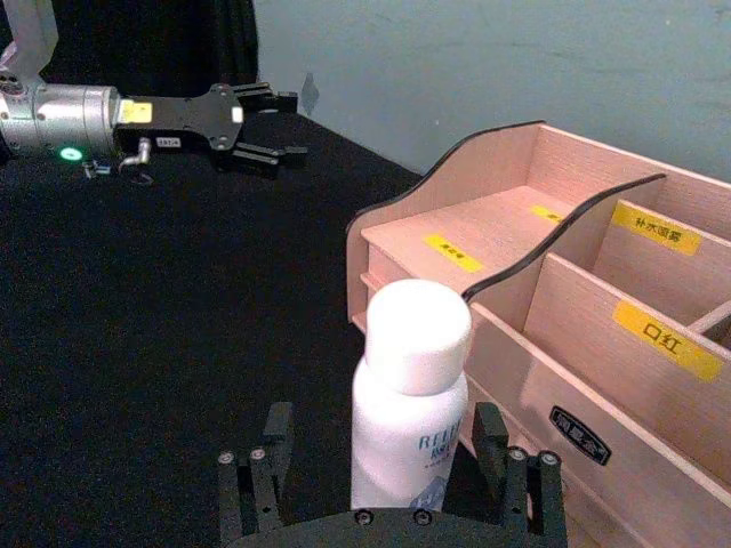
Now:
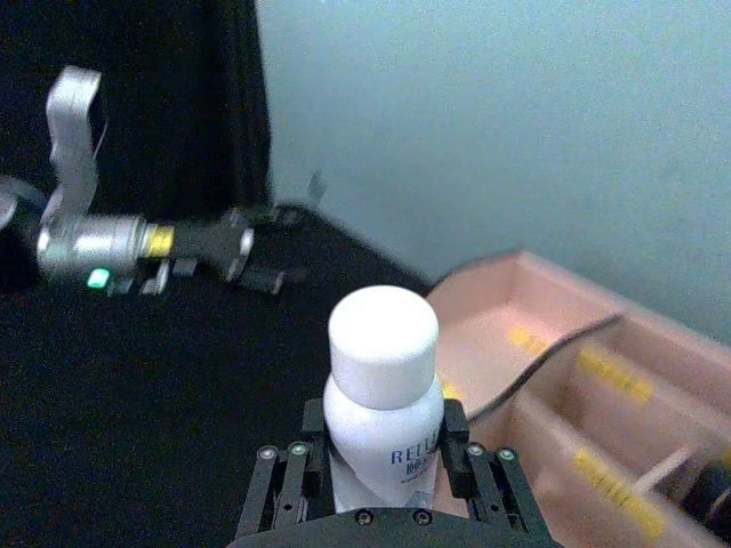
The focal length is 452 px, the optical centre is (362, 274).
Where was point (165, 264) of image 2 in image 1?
[145, 142]
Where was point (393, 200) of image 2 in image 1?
[395, 94]
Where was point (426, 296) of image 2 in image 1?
[441, 164]
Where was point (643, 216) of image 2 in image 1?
[685, 72]
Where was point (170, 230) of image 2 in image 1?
[148, 104]
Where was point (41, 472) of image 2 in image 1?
[27, 359]
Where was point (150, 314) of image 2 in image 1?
[136, 214]
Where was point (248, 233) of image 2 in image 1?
[236, 110]
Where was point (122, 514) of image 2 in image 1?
[117, 396]
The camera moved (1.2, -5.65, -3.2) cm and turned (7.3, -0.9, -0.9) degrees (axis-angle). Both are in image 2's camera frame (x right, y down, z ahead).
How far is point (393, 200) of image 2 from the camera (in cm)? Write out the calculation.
Match in image 1: (395, 94)
Lens distortion: small
Corrected for the turn = (395, 94) rotated by (-7.3, 0.9, 0.9) degrees = (403, 158)
Shift in y = 158 − 200 = -42 px
Pixels from centre = 158 − 274 = -116 px
Depth = (focal length × move down − pixels from centre × move ahead) ÷ shift = (452 × (-5.65) − (-116) × (-3.2)) ÷ (-42) = (-2553.8 − 371.2) ÷ (-42) = -2925 ÷ (-42) = 69.6 cm
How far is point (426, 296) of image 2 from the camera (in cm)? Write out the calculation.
Match in image 1: (441, 164)
Lens distortion: small
Corrected for the turn = (441, 164) rotated by (-7.3, 0.9, 0.9) degrees = (448, 225)
Shift in y = 225 − 296 = -71 px
Pixels from centre = 225 − 274 = -49 px
Depth = (focal length × move down − pixels from centre × move ahead) ÷ shift = (452 × (-5.65) − (-49) × (-3.2)) ÷ (-71) = (-2553.8 − 156.8) ÷ (-71) = -2710.6 ÷ (-71) = 38.2 cm
